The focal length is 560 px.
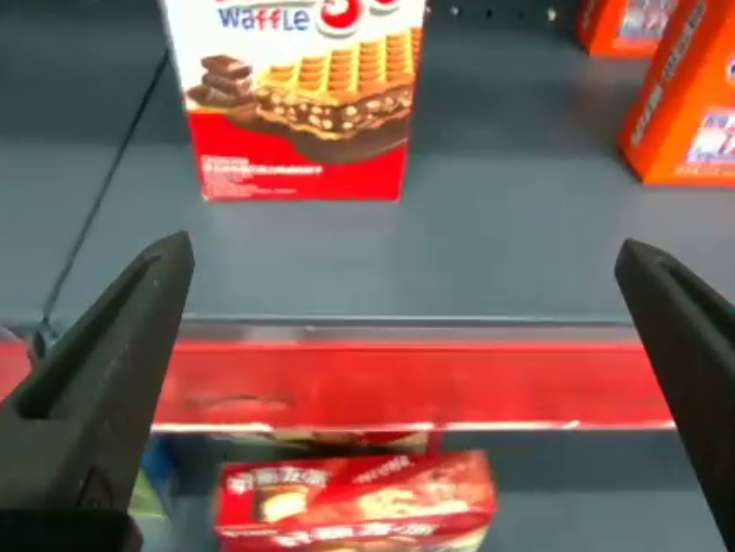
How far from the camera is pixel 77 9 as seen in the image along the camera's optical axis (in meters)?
0.405

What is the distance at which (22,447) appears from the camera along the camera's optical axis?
0.230 feet

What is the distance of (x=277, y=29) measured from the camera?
0.731ft

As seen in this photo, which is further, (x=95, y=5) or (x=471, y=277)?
(x=95, y=5)

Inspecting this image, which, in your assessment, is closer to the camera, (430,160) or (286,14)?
(286,14)

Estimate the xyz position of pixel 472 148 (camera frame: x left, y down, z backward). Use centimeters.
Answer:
(-6.1, -7.4, -31.9)

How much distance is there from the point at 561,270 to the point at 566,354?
0.043 m

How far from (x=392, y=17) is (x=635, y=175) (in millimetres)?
171

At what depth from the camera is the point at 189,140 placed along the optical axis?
305 mm

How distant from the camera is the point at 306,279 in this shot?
24.1 cm

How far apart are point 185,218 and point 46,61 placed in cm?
19.1

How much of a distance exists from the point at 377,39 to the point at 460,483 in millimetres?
417

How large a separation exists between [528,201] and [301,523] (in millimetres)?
353

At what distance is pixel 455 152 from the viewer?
31.5cm

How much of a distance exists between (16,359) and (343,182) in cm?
15.9

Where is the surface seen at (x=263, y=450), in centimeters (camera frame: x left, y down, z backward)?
(10.6, 18.0, -57.0)

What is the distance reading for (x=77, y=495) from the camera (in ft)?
0.234

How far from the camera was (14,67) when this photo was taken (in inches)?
13.85

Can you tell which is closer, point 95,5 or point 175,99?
point 175,99

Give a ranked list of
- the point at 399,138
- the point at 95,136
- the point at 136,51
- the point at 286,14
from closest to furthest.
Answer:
the point at 286,14, the point at 399,138, the point at 95,136, the point at 136,51

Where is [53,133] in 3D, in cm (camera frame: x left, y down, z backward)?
(17.3, -7.9, -30.3)

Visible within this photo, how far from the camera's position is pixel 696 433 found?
9.4cm

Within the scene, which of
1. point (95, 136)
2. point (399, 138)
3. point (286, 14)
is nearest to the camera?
point (286, 14)
